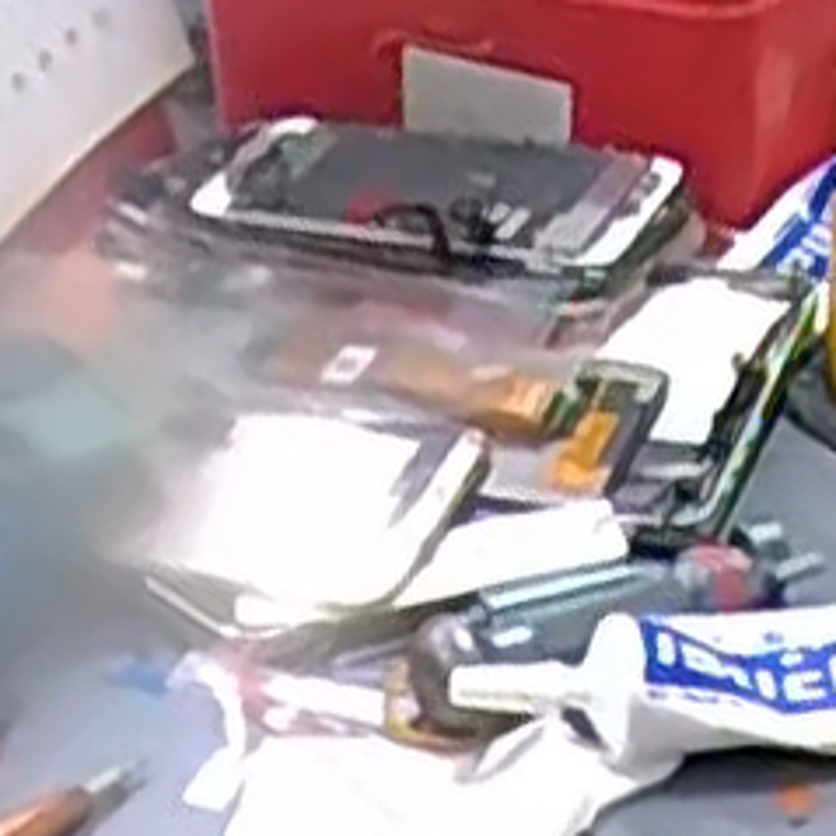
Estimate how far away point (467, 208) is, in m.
0.679
